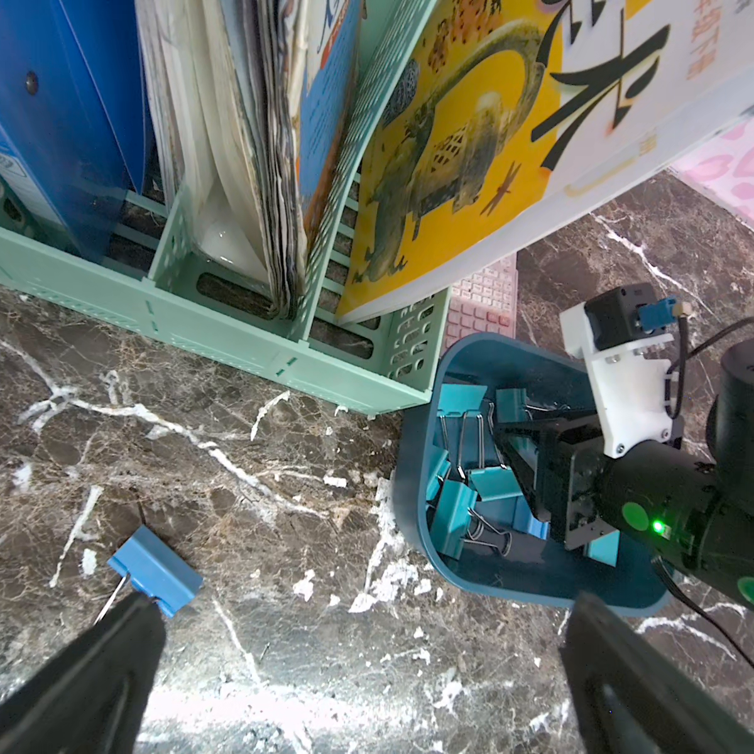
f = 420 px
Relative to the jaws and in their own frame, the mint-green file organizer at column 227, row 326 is 6.9 centimeters to the left, 1.0 centimeters up and 14.6 centimeters forward.
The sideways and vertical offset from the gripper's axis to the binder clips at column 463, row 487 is 8.0 centimeters to the right and 13.0 centimeters down.
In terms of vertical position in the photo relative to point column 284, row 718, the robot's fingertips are further up.
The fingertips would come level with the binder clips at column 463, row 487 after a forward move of 19.1 centimeters.
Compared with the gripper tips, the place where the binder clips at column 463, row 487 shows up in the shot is higher.
